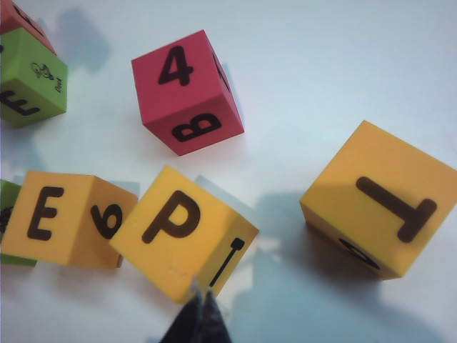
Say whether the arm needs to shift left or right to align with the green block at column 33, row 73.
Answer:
Left, no doubt.
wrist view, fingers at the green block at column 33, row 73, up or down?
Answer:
It's up.
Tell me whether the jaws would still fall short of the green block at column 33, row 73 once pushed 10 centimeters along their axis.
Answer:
yes
